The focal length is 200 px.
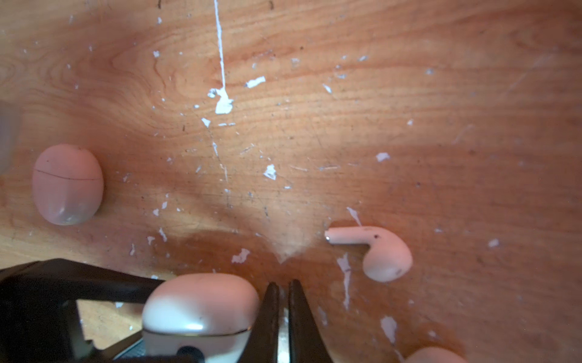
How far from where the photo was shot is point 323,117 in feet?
0.303

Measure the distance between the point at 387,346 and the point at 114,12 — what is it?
0.238 meters

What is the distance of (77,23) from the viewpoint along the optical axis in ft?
0.496

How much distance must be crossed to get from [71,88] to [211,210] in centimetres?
15.1

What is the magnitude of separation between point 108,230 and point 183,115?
0.097 meters

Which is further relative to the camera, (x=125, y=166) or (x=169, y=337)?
(x=125, y=166)

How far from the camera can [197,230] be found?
11.6 cm

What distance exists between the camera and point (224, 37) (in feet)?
0.358

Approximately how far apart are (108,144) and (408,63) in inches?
7.23

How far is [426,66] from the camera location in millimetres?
79

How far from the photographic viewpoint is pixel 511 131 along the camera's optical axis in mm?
71

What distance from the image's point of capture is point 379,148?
8.5cm

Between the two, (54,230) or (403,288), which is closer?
(403,288)

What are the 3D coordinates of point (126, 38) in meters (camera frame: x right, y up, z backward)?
(-0.104, 0.085, -0.134)

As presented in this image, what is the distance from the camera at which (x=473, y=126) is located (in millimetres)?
75

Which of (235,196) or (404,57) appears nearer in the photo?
(404,57)

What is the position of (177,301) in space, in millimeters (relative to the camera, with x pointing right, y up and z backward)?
(-44, -47, -83)

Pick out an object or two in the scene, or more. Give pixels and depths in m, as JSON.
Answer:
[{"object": "small white stemmed earbud", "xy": [378, 251], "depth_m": 0.077}, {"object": "glossy white rounded plastic case", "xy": [201, 302], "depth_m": 0.083}]
